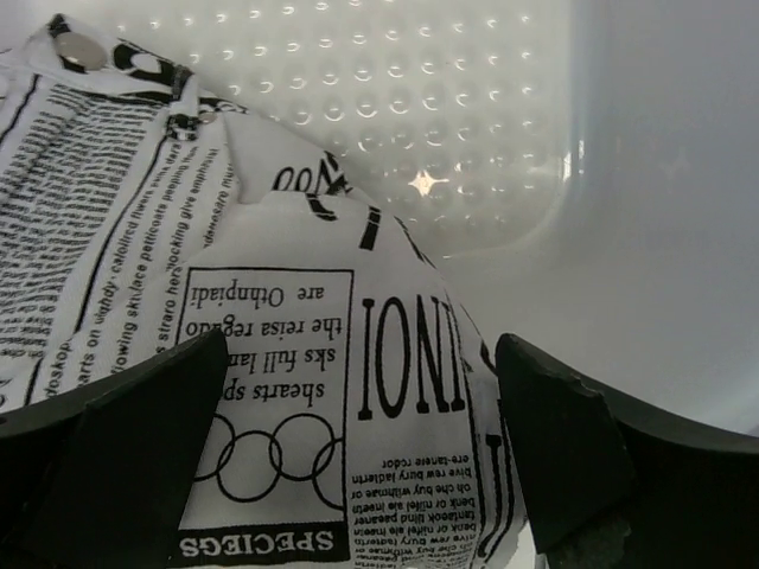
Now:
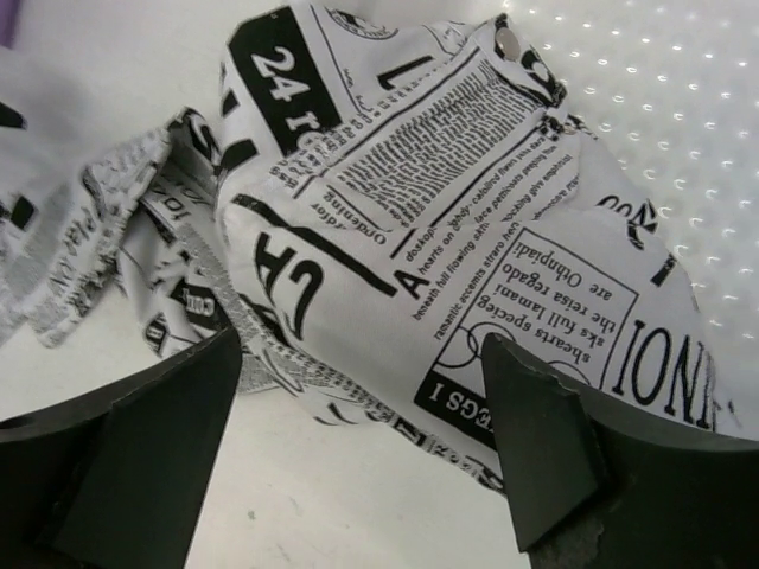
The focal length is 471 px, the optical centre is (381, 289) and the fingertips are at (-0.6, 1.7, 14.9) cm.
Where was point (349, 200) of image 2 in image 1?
out of view
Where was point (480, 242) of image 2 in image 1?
[141, 316]
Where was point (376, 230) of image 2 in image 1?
out of view
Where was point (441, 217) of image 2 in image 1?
[83, 315]
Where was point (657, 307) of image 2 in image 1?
[379, 274]
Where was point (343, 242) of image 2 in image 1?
out of view
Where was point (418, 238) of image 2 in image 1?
[50, 365]
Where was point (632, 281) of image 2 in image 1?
[340, 259]
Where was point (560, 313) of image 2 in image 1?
[274, 349]
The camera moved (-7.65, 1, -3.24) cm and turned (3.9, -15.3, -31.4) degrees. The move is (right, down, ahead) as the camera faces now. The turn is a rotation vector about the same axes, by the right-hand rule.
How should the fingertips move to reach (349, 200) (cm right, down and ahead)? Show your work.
Same point in image 1: out of view, so can't triangulate
Estimated depth ≈ 19.8 cm
Right of the camera = (x − centre x) × depth / focal length = (349 − 381) × 19.8 / 471 = -1.3 cm
Down from the camera = (y − centre y) × depth / focal length = (200 − 289) × 19.8 / 471 = -3.7 cm
From the fingertips = (right, down, depth) − fingertips = (-1.3, -3.7, 19.8) − (-0.6, 1.7, 14.9) = (-0.7, -5.4, 4.9) cm
Between the fingers? no
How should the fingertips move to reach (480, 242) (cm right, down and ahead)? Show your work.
Same point in image 1: (141, 316)
Lens distortion: small
Corrected for the turn = (141, 316) rotated by (-3.9, 15.3, 31.4) degrees = (289, 257)
Parallax in x = 289 − 480 = -191 px
Pixels from centre = 289 − 381 = -92 px
Depth = (focal length × move right − pixels from centre × move ahead) / parallax = (471 × (-7.65) − (-92) × (-3.24)) / (-191) = (-3603.15 − 298.08) / (-191) = -3901.23 / (-191) = 20.4 cm
Right of the camera = (x − centre x) × depth / focal length = (480 − 381) × 20.4 / 471 = 4.3 cm
Down from the camera = (y − centre y) × depth / focal length = (242 − 289) × 20.4 / 471 = -2.0 cm
From the fingertips = (right, down, depth) − fingertips = (4.3, -2.0, 20.4) − (-0.6, 1.7, 14.9) = (4.9, -3.7, 5.5) cm
Between the fingers? no
